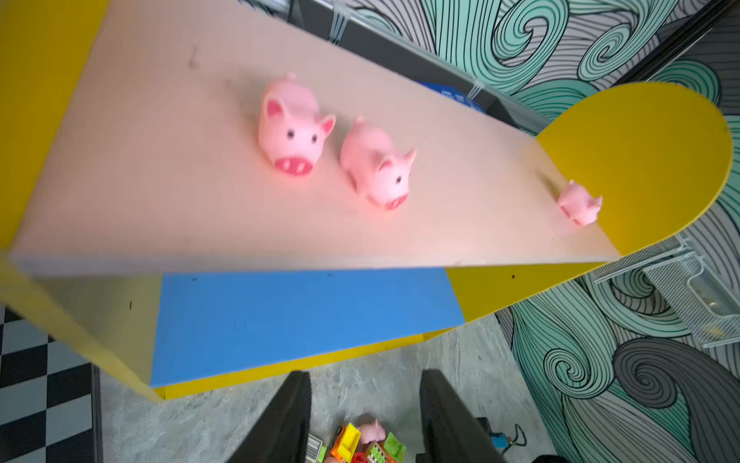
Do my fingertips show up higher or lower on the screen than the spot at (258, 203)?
lower
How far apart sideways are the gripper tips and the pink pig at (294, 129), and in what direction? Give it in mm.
31 left
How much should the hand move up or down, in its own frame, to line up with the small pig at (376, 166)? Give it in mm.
58 up
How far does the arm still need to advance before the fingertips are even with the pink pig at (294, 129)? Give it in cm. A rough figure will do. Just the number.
6
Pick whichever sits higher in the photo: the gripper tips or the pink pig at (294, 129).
the pink pig at (294, 129)
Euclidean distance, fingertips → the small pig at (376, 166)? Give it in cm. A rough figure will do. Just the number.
9
